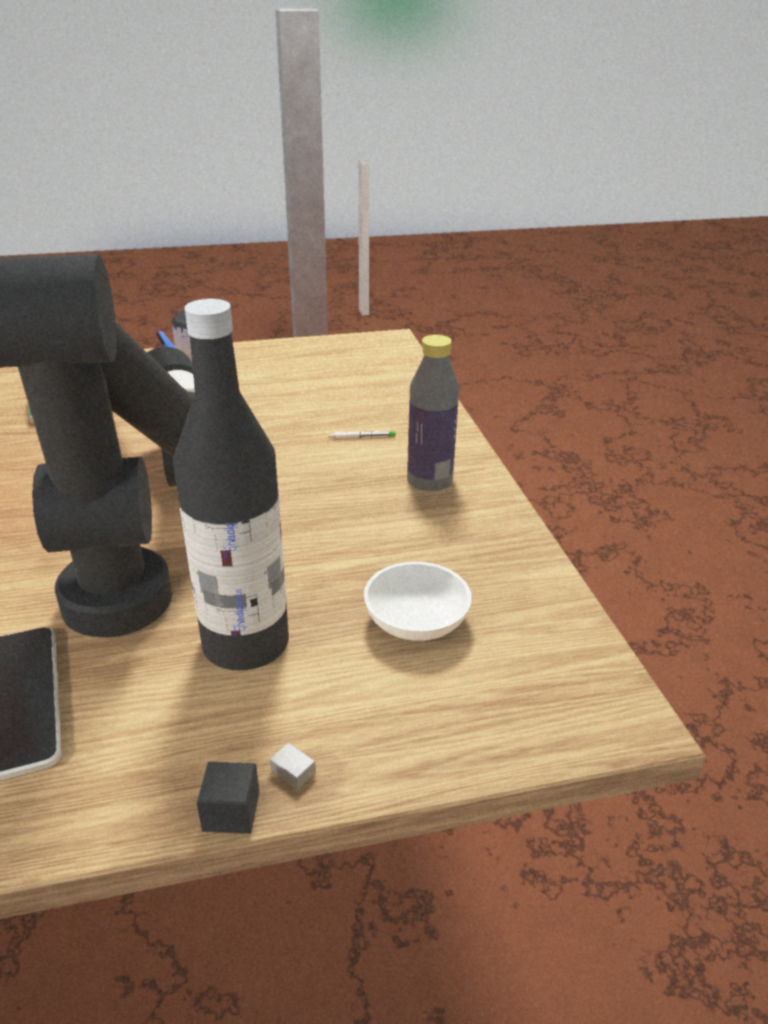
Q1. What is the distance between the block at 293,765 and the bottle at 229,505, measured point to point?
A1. 19.3 centimeters

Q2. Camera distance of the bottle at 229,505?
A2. 58.5 centimeters

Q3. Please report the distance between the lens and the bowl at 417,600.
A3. 74.9 centimeters

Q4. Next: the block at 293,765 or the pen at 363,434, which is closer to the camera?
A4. The block

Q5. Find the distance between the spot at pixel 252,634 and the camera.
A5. 65.8 centimeters

